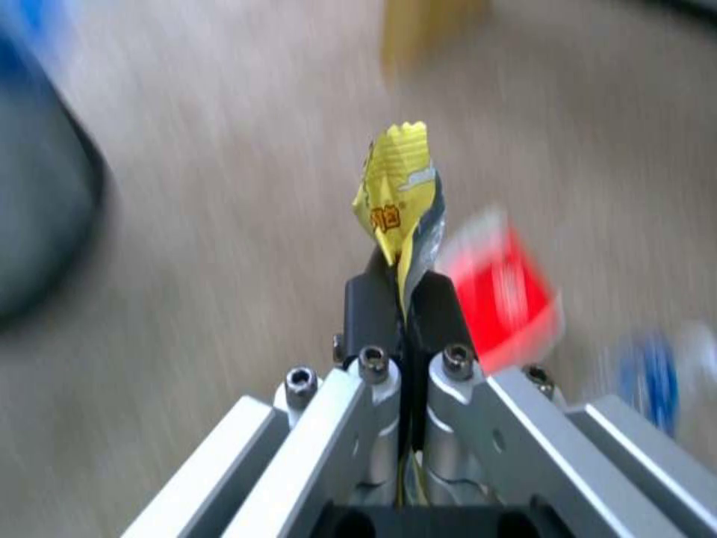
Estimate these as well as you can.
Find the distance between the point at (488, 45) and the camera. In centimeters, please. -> Close to 73.5 cm.
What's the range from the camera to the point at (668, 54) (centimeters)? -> Approximately 74.7 cm.
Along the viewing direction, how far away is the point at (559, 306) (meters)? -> Maybe 0.427 m.
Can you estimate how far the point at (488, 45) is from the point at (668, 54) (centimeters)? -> Estimated: 39.1 cm.
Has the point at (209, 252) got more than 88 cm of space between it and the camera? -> no
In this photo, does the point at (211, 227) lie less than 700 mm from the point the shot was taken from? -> yes
